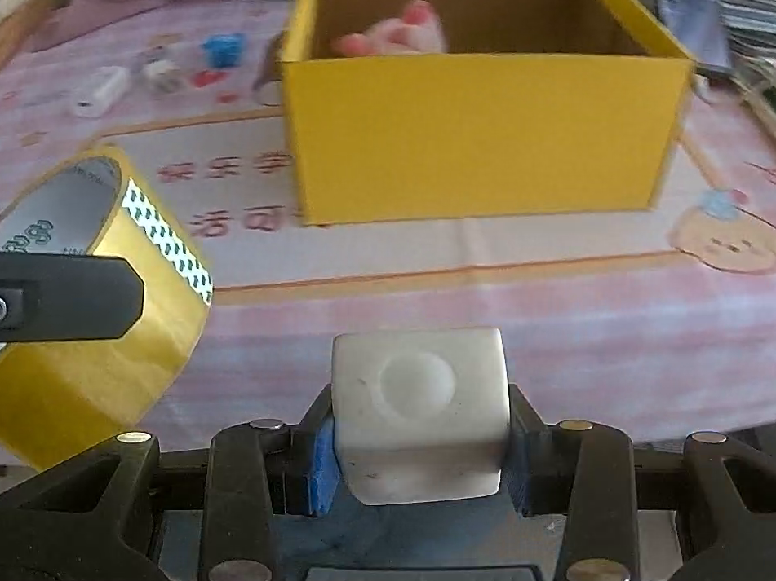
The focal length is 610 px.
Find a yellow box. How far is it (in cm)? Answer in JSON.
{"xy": [477, 134], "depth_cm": 35.3}
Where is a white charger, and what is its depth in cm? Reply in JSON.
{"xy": [101, 94], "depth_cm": 49.2}
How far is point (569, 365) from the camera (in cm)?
36.8
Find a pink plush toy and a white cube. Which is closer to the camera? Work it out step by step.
Pink plush toy: at (398, 33), depth ≈ 44.1 cm
White cube: at (419, 411), depth ≈ 11.8 cm
Comparison: 11.8 < 44.1
Answer: white cube
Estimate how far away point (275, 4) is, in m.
0.67
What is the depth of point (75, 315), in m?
0.11
